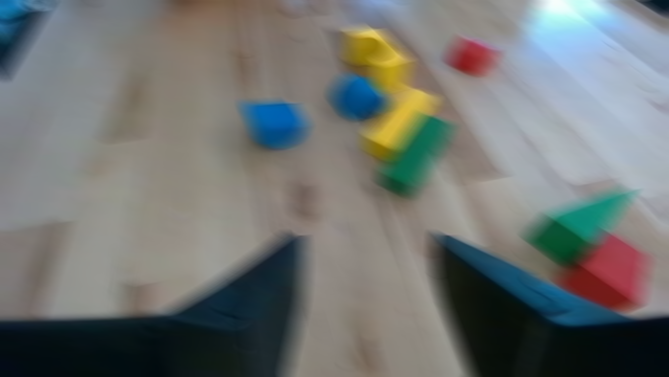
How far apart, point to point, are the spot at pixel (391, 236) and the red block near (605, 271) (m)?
0.118 m
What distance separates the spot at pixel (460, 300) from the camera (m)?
0.087 m
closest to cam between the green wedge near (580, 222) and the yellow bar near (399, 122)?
the green wedge
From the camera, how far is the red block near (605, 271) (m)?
0.183 m
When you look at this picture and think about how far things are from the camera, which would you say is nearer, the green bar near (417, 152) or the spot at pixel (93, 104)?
the green bar near (417, 152)
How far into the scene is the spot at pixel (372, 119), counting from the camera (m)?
0.289 m
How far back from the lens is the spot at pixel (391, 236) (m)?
0.222 m
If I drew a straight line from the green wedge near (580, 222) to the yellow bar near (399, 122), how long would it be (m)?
0.137 m
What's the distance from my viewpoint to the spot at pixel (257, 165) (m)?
0.255 m
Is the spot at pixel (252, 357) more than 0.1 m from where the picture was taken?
no
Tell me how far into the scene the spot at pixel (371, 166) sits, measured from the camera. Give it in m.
0.257 m
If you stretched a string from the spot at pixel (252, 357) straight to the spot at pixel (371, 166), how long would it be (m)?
0.204 m
